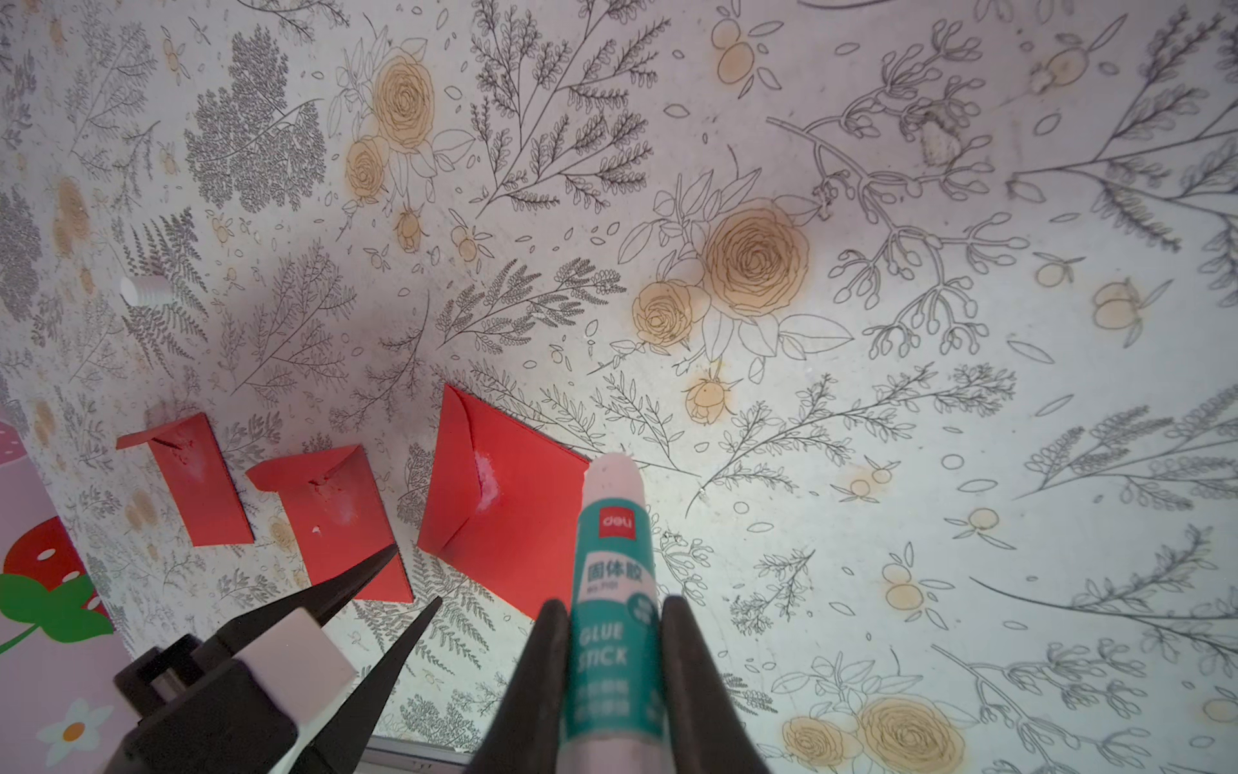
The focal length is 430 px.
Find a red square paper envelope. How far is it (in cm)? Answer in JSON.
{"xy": [182, 442], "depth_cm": 37.5}
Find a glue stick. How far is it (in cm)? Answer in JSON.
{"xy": [612, 702], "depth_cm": 7.1}
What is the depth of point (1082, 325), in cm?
13.8
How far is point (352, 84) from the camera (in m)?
0.23
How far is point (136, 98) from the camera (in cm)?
29.5
